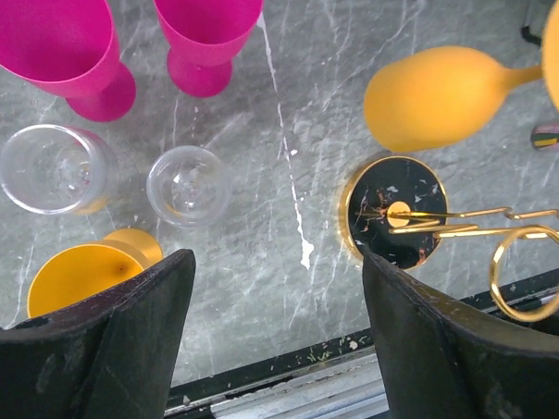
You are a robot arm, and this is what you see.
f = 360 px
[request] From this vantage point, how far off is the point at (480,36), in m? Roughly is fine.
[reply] 0.52 m
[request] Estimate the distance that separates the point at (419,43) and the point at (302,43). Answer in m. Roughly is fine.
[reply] 0.17 m
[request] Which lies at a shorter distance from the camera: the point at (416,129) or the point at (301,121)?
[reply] The point at (416,129)
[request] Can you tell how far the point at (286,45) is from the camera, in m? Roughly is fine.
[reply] 0.45 m
